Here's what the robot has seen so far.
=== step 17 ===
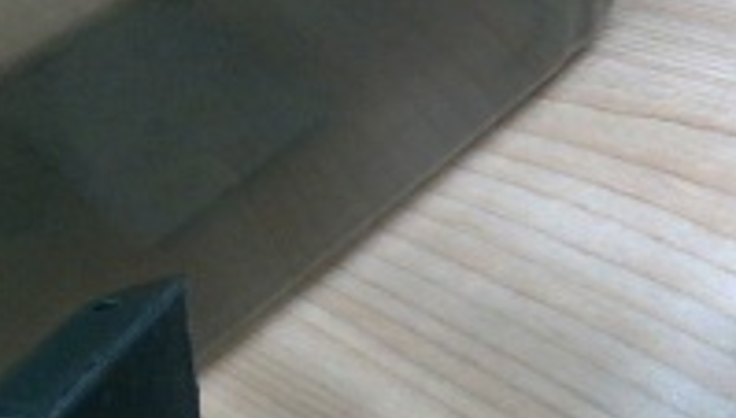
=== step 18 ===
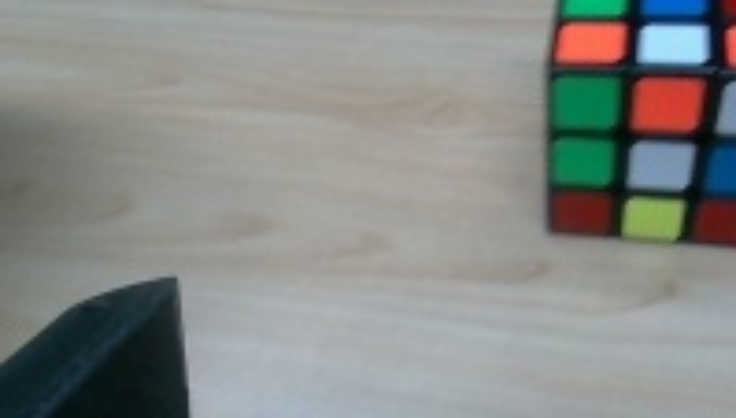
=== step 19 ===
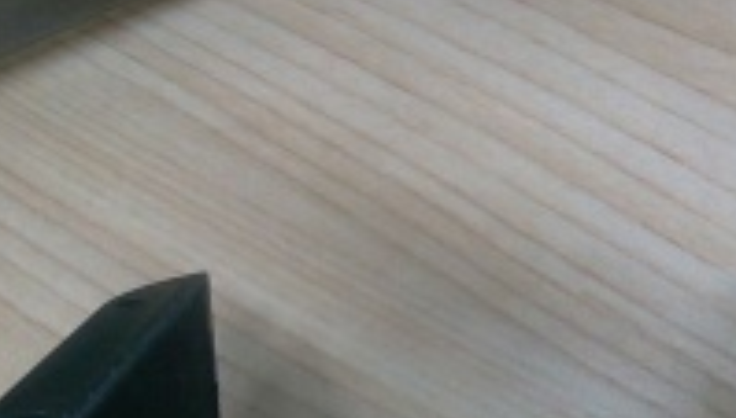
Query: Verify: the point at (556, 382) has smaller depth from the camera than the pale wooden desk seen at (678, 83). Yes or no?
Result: yes
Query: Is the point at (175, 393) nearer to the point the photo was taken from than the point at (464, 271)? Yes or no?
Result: yes
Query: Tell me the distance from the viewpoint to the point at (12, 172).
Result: approximately 5.3 inches
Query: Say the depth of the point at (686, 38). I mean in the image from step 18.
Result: approximately 7.1 inches
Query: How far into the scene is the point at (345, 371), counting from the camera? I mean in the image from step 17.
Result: approximately 5.5 inches
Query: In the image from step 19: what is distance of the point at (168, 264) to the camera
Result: approximately 4.8 inches
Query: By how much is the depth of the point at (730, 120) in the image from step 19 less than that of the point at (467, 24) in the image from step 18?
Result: 6.8 inches
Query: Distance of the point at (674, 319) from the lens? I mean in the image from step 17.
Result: approximately 5.1 inches
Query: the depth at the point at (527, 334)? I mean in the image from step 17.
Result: approximately 5.3 inches
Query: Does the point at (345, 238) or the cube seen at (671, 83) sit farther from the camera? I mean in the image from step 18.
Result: the point at (345, 238)
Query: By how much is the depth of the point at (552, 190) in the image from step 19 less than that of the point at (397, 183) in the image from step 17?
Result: 1.4 inches
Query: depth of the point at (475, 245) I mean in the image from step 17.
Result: approximately 5.9 inches
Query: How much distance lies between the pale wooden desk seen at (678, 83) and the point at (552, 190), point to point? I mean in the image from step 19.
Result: approximately 1.3 inches
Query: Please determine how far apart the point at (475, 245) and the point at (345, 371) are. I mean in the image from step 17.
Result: approximately 1.4 inches
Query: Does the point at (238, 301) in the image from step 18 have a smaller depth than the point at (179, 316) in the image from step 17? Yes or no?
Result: no
